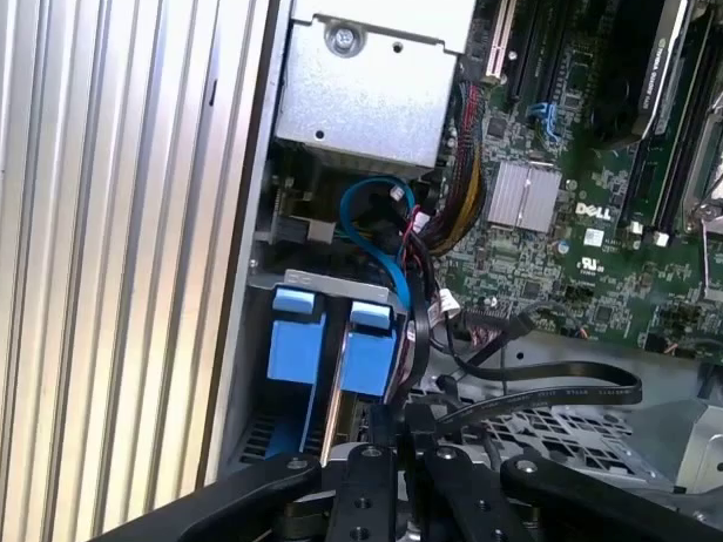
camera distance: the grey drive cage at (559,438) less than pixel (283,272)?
no

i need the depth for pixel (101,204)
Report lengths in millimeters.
I'd say 335 mm.

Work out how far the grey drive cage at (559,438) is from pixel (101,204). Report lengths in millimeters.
About 361 mm, straight-line.

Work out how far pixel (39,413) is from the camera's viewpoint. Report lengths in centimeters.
It's about 35.3 cm away.

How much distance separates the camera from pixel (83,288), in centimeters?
Roughly 34.2 cm from the viewpoint.

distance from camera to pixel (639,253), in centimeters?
It's 33.2 cm away.

